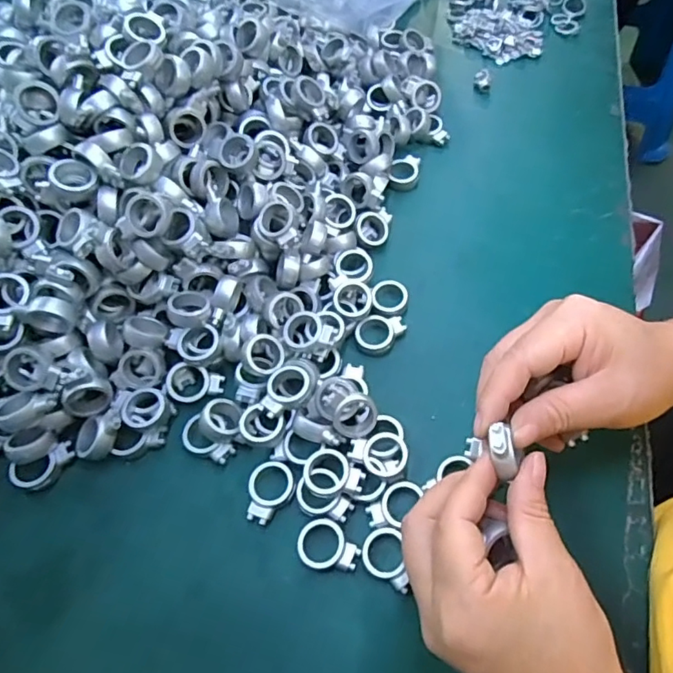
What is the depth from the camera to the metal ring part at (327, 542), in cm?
29.5
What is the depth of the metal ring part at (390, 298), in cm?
37.1
